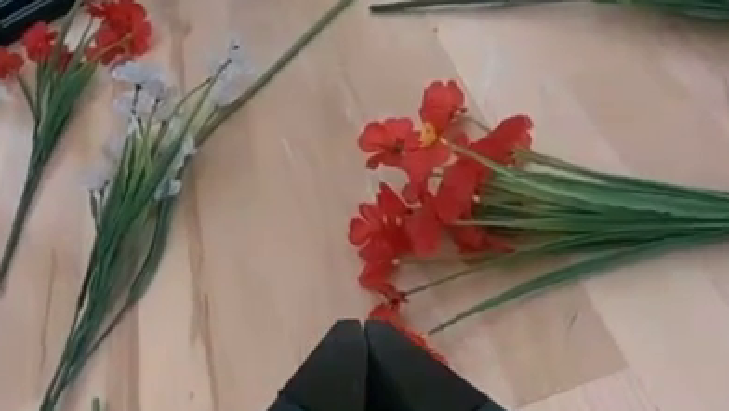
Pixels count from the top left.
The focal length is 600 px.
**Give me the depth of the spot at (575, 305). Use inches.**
11.0

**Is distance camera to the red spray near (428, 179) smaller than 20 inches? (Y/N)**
Y

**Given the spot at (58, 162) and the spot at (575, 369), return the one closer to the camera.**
spot at (575, 369)

